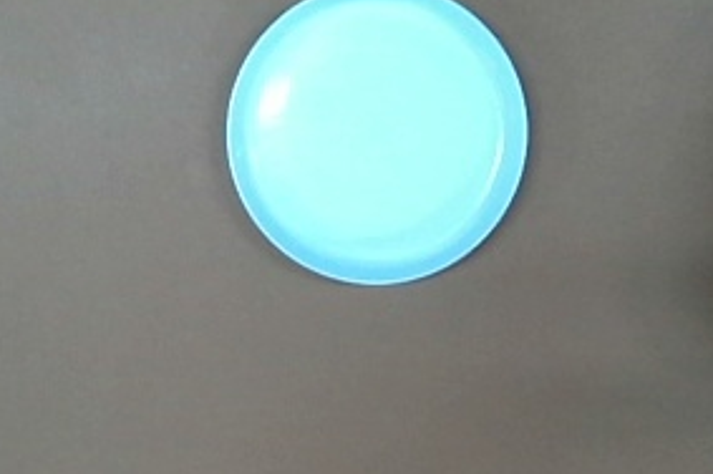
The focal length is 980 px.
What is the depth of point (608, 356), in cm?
63.6
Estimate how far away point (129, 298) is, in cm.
64.2
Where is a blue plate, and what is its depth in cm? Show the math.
Pixel: (376, 107)
Opposite edges: (228, 133), (527, 133)
Span in pixels = 527 - 228 = 299 px
Actual span: about 18.7 cm
Distance = focal length * actual span / span in pixels = 980 * 18.7 / 299 = 61.3 cm
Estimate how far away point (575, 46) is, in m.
0.611
